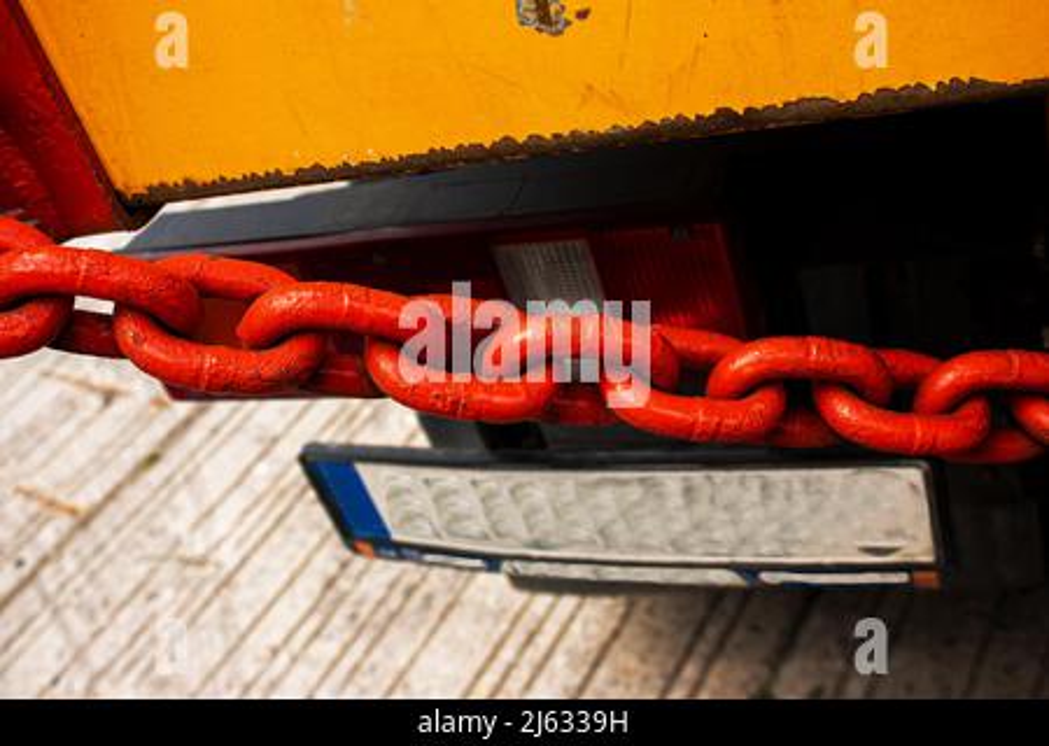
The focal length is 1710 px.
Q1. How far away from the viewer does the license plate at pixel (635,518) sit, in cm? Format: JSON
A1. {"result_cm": 141.8}

